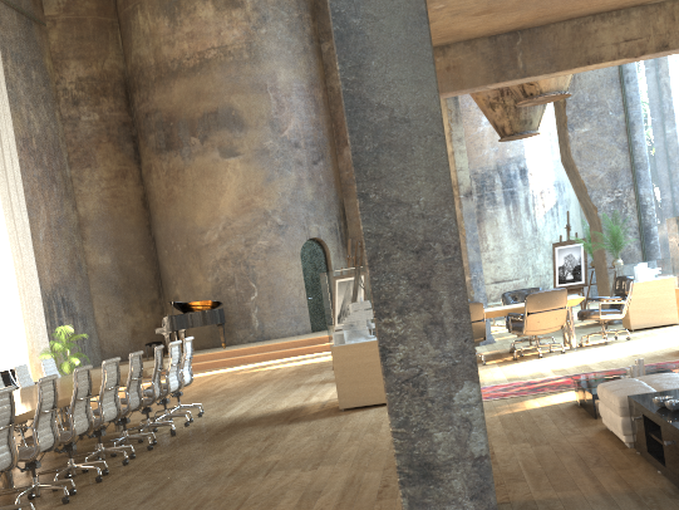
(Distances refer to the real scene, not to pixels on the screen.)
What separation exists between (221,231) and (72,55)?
19.2ft

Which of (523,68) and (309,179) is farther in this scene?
(309,179)

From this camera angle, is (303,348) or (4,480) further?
(303,348)

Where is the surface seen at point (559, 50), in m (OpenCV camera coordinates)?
(2.39, -2.21, 12.87)

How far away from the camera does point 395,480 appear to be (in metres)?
7.49

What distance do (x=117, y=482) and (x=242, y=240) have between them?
17.7 metres

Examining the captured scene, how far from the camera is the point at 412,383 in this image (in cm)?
529

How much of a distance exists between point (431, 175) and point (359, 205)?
36 centimetres

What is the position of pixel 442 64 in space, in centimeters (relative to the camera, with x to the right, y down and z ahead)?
(113, -211, 1298)

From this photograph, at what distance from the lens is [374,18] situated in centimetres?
533

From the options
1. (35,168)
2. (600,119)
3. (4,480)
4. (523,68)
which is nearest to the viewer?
(4,480)

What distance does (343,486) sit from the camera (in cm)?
753

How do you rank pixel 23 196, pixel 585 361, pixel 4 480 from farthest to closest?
1. pixel 23 196
2. pixel 585 361
3. pixel 4 480

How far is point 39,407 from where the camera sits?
8396mm

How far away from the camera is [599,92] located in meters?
19.2

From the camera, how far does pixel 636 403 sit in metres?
7.04

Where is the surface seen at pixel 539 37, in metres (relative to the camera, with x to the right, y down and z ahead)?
(2.18, -2.37, 12.89)

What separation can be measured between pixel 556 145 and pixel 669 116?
3510 mm

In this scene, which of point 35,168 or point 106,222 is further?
point 106,222

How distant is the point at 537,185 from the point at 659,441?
20.4m

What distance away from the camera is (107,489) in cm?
890

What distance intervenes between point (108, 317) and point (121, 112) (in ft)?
17.3

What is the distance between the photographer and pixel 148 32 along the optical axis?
89.9 ft
